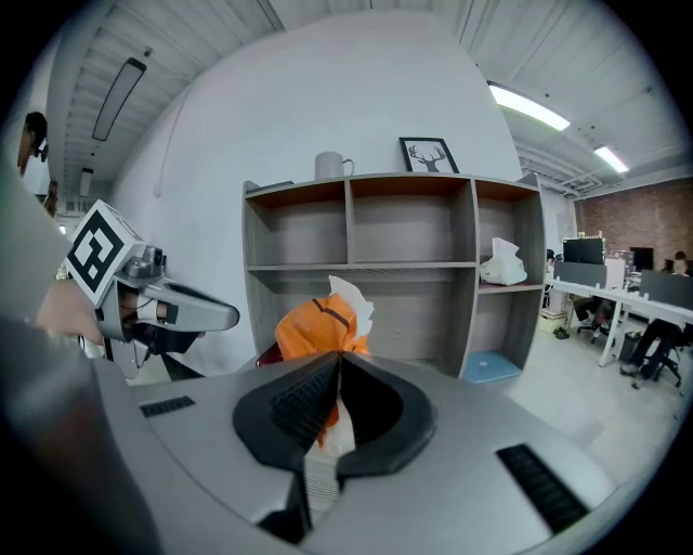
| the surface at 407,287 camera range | 48.6 cm |
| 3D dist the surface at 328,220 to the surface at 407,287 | 32.8 cm |
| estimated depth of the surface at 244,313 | 62.2 cm |
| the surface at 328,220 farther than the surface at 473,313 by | 17.4 cm |
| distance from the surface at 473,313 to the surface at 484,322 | 20.9 cm |
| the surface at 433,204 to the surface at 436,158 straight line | 13.9 cm |
